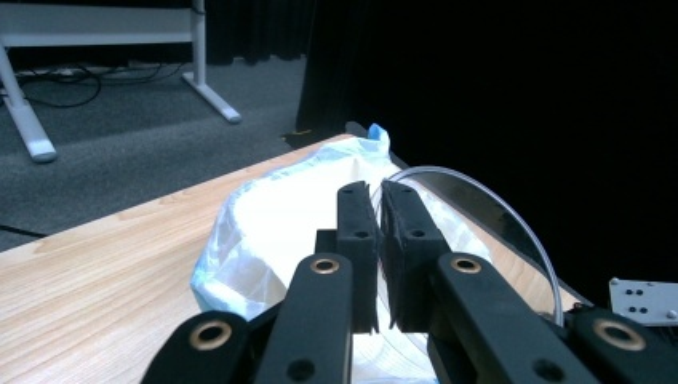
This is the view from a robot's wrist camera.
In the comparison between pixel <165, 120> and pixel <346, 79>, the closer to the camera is pixel <346, 79>.
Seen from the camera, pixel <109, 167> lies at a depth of 129 cm.
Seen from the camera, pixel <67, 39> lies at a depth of 138 cm.
